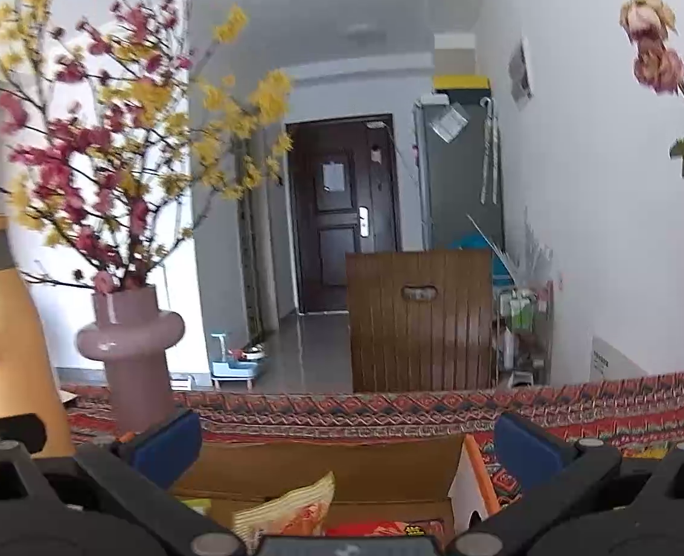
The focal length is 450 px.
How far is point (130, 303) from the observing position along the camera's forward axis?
496mm

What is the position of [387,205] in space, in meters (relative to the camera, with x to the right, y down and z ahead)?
(0.479, -0.763, 4.677)

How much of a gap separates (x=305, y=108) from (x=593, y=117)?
3656 mm

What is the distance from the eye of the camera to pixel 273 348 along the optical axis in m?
3.679

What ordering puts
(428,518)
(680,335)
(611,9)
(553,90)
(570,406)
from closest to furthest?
(428,518)
(570,406)
(680,335)
(611,9)
(553,90)

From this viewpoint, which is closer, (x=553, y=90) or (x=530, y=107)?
(x=553, y=90)

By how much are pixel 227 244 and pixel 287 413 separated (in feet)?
9.213

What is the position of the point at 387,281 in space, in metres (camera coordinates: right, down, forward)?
(0.119, 0.008, 1.187)

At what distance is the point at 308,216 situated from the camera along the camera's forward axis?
15.692 feet

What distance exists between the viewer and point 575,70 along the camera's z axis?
133.5cm

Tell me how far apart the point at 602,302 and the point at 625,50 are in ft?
2.643

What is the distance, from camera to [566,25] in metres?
1.325

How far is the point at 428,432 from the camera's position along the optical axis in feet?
1.689

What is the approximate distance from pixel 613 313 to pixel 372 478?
118.1 cm

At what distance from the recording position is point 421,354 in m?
1.161

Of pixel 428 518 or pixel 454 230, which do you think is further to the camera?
pixel 454 230

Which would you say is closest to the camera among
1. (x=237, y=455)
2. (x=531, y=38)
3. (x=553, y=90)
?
(x=237, y=455)

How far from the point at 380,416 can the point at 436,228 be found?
2539 mm

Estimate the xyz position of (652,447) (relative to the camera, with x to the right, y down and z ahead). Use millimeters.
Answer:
(344, 181, 383)

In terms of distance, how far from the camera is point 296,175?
15.475 feet

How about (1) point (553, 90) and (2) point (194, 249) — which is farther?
(2) point (194, 249)

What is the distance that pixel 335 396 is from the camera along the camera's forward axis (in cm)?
65.3

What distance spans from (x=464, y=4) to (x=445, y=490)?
3.375m
